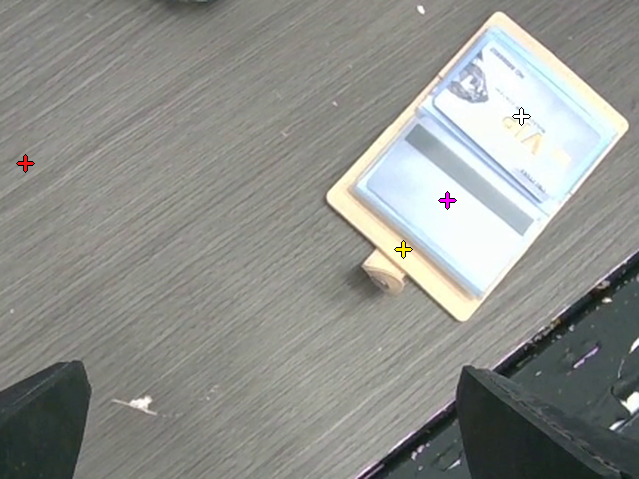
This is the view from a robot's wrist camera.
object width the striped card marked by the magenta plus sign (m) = 0.10
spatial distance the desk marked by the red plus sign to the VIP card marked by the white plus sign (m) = 0.28
